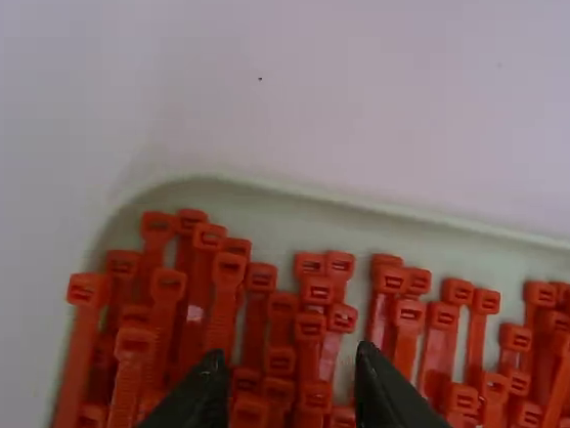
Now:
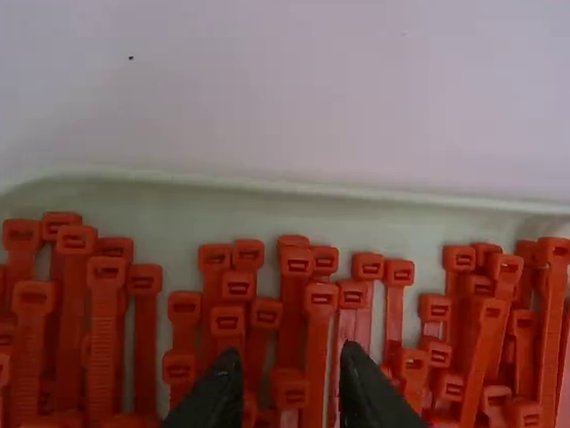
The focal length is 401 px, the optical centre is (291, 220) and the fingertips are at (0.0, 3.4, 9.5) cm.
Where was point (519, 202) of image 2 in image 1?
out of view
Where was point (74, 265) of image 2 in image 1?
[203, 259]
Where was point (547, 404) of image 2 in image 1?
out of view
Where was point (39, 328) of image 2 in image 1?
[171, 313]
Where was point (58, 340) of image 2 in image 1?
[181, 326]
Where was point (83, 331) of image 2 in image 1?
[204, 320]
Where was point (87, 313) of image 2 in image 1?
[210, 304]
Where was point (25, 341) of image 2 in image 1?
[159, 323]
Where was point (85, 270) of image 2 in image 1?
[212, 265]
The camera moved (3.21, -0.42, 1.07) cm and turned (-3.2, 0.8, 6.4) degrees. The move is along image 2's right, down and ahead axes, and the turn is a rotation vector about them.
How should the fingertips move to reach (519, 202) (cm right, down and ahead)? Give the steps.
In image 1: out of view, so can't triangulate
Depth ≈ 13.1 cm
Right of the camera = (x - centre x) × depth / focal length = (519 - 291) × 13.1 / 401 = 7.4 cm
Down from the camera = (y - centre y) × depth / focal length = (202 - 220) × 13.1 / 401 = -0.6 cm
Offset = (right, down, depth) - fingertips = (7.4, -0.6, 13.1) - (0.0, 3.4, 9.5) = (7.4, -4.0, 3.6) cm
Is that point where the fingertips would close? no
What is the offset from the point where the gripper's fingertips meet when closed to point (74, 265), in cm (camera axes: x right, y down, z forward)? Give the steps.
In image 1: (203, 259)
Lens distortion: small
Corrected for the turn = (203, 259) rotated by (3.2, -0.8, -6.4) degrees = (201, 246)
Shift in x = 201 - 74 = 127 px
Pixels from centre = 201 - 291 = -90 px
Depth = (focal length × move right - pixels from centre × move ahead) / shift = (401 × 3.21 - (-90) × 1.07) / 127 = (1287.21 - (-96.3)) / 127 = 1383.51 / 127 = 10.9 cm
Right of the camera = (x - centre x) × depth / focal length = (74 - 291) × 10.9 / 401 = -5.9 cm
Down from the camera = (y - centre y) × depth / focal length = (265 - 220) × 10.9 / 401 = 1.2 cm
Offset = (right, down, depth) - fingertips = (-5.9, 1.2, 10.9) - (0.0, 3.4, 9.5) = (-5.9, -2.2, 1.4) cm
Is that point where the fingertips would close? no
